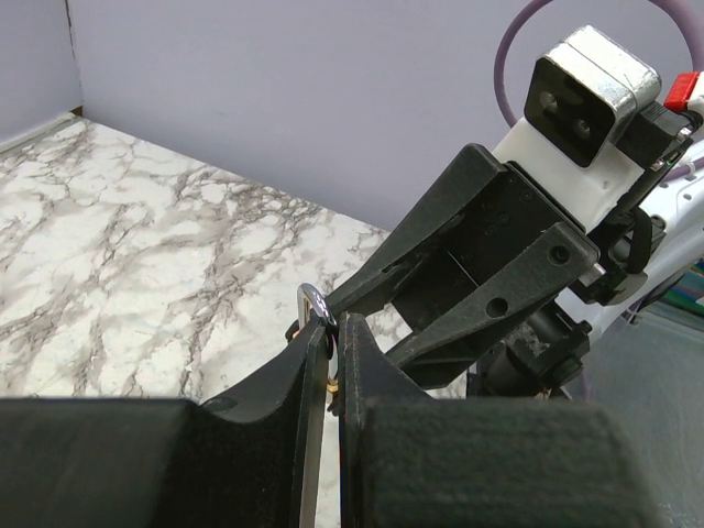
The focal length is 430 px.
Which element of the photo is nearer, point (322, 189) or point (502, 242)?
point (502, 242)

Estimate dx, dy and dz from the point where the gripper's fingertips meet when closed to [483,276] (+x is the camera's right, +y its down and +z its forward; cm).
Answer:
(7.0, -1.5, 6.4)

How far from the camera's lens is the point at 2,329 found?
422mm

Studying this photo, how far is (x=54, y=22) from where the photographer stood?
0.656 meters

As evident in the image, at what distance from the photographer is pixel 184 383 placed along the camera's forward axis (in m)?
0.435

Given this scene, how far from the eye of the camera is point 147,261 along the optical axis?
53.9 cm

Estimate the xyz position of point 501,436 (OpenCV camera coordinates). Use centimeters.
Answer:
(1.1, 1.2, 3.2)

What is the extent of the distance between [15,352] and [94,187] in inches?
11.27

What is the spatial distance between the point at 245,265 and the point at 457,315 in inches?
17.51

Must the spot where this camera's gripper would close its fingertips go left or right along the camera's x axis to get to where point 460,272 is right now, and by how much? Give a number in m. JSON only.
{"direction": "right", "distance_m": 0.060}

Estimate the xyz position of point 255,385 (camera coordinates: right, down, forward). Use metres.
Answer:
(-0.020, 0.022, 0.084)

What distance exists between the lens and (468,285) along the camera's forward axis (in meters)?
0.218

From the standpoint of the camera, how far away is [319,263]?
0.628 meters

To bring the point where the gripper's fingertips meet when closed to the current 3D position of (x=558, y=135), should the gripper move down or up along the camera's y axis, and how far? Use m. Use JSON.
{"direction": "up", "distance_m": 0.077}

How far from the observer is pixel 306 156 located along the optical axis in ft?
2.418

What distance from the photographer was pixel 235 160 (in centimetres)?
77.1

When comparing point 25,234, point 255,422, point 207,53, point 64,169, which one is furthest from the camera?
point 207,53

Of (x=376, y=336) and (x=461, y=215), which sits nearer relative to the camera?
(x=461, y=215)

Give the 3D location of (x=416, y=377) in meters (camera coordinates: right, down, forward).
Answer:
(0.028, 0.050, 0.201)

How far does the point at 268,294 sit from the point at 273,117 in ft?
1.049

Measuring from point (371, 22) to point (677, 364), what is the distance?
71.1 cm

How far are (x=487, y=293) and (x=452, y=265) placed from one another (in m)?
0.041

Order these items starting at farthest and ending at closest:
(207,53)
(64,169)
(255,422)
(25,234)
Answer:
(207,53) > (64,169) > (25,234) > (255,422)

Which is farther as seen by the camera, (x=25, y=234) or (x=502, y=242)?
(x=25, y=234)

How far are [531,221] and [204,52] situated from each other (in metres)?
0.654

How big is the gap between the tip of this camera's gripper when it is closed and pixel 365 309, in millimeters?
67

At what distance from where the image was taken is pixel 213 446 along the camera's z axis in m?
0.037
